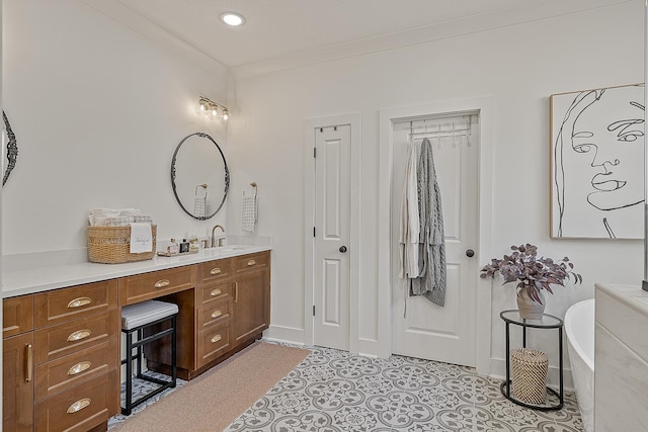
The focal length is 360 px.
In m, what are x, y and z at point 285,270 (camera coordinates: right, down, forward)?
(-0.39, 0.54, 3.57)

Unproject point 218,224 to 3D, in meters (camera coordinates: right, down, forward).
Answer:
(-1.09, 0.08, 3.69)

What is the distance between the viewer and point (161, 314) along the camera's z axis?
241cm

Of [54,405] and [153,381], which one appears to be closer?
[54,405]

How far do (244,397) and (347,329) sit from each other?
115 cm

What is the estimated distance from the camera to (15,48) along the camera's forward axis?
2105mm

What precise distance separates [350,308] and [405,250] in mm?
730

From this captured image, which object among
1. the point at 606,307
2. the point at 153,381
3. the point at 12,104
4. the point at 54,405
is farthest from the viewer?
the point at 153,381

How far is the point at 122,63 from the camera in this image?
2.71 metres

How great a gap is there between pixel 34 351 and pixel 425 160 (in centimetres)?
281

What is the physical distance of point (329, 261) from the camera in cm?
339

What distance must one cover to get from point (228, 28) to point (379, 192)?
1.86 meters

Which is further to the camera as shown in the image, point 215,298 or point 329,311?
point 329,311

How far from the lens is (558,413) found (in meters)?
2.29

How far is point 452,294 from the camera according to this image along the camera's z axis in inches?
119

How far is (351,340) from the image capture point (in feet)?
10.6

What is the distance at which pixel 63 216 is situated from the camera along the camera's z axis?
2.33 meters

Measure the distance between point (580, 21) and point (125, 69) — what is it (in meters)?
3.36

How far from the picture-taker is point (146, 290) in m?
2.28

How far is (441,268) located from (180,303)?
6.90ft

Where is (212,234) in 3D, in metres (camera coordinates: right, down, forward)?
(-1.12, 0.18, 3.58)

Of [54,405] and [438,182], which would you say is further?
[438,182]

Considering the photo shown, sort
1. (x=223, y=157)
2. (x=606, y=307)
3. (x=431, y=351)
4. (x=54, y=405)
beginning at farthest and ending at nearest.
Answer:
(x=223, y=157), (x=431, y=351), (x=54, y=405), (x=606, y=307)
